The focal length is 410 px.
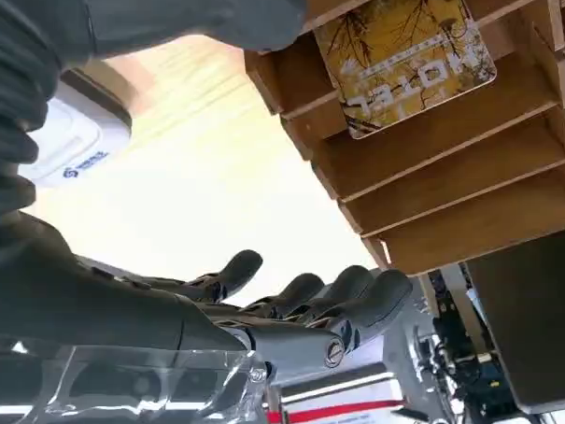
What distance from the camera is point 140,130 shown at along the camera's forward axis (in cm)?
29.2

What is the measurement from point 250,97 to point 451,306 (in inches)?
82.47

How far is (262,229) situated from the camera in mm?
456

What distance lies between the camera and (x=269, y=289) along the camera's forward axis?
62.9 cm

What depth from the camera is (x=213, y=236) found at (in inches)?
17.65

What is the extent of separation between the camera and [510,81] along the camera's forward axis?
0.560ft

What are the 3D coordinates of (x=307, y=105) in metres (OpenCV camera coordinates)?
(0.011, -0.044, 0.168)

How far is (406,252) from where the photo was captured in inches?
8.68

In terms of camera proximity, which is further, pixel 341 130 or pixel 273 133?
pixel 273 133

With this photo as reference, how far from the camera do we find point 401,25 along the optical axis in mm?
152

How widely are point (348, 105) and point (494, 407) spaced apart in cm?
204.6

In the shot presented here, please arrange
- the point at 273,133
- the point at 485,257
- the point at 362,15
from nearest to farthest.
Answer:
the point at 362,15 < the point at 485,257 < the point at 273,133

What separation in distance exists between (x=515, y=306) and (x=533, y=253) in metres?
0.032

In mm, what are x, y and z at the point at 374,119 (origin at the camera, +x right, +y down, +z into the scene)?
(35, -36, 152)

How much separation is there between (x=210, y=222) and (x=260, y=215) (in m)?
0.051

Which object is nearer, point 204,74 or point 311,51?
point 311,51

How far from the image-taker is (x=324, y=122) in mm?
197
